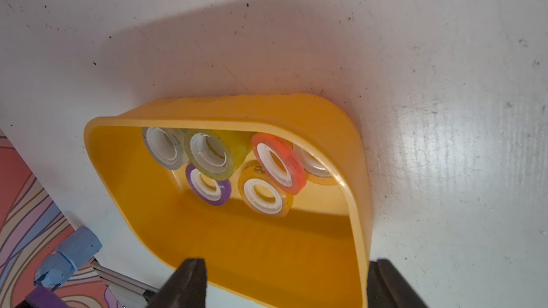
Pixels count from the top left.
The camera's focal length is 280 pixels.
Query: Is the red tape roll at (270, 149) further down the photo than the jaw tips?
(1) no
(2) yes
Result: (1)
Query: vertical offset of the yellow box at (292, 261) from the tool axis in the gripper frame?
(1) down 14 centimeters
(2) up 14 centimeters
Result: (1)
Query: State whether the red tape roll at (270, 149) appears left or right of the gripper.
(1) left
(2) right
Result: (1)
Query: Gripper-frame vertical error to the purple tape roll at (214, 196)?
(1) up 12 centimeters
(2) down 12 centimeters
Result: (2)
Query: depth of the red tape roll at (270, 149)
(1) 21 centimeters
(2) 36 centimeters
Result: (1)
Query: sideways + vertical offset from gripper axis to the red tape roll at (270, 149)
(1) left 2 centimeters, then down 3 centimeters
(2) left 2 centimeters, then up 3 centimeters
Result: (1)
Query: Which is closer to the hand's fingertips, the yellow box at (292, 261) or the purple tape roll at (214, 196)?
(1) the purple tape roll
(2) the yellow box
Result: (2)
